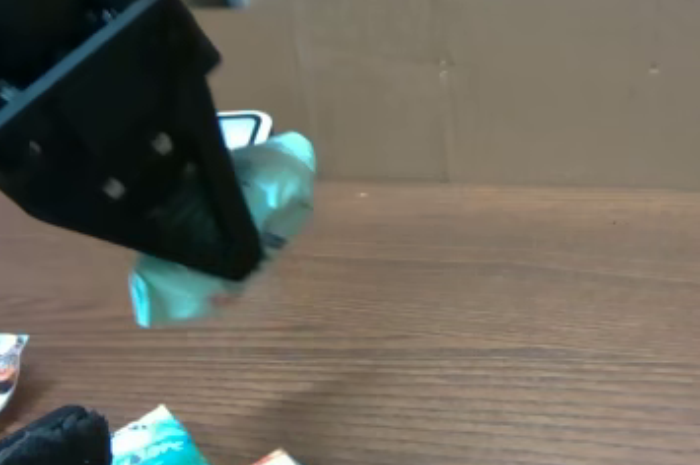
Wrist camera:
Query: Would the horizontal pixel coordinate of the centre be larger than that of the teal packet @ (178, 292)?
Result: yes
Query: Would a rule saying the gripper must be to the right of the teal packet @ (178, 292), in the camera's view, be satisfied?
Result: yes
